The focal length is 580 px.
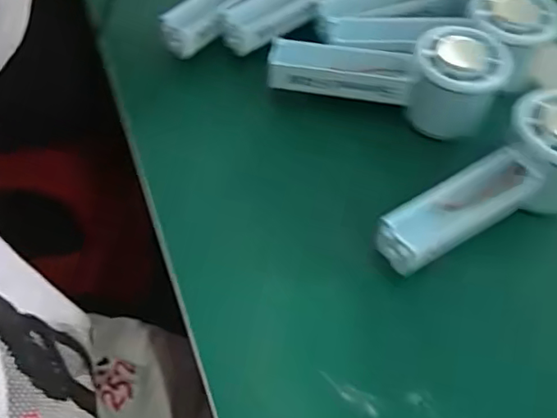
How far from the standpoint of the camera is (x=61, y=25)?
0.59 meters

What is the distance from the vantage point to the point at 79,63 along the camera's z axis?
62.1cm

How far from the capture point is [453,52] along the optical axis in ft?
1.25

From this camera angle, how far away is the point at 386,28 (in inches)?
16.39

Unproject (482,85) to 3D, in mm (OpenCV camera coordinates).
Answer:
(126, -78, 366)

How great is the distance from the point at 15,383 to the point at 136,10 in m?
0.36

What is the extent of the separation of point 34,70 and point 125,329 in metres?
0.32

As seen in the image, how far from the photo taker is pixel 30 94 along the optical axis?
63.7 cm

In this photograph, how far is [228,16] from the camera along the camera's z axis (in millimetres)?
416

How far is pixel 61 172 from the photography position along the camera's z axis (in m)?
0.68

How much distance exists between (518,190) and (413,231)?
66 mm

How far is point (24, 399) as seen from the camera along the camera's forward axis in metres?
0.24

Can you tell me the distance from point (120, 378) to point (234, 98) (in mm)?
239

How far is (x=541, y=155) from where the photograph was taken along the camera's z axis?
1.133 feet

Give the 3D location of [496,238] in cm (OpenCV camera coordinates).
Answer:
(13.5, 1.6, 38.3)

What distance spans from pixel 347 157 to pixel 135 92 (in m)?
0.20

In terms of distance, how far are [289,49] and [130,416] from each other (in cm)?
33.6

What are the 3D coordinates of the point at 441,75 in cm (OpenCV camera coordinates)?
(10.2, -8.5, 36.8)
